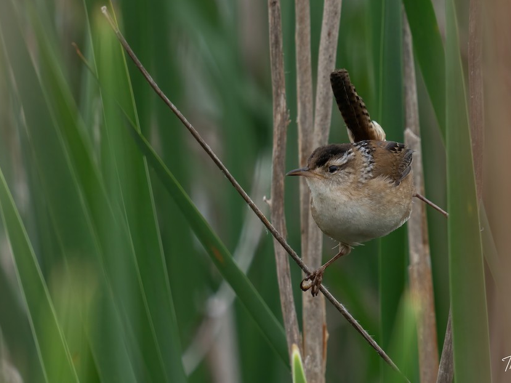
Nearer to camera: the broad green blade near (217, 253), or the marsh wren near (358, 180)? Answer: The broad green blade.
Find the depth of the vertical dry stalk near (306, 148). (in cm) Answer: Roughly 48.6 centimetres.
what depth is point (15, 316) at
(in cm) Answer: Roughly 46.1 centimetres.
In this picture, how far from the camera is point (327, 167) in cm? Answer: Roughly 49.2 centimetres.
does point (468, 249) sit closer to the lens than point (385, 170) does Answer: Yes.
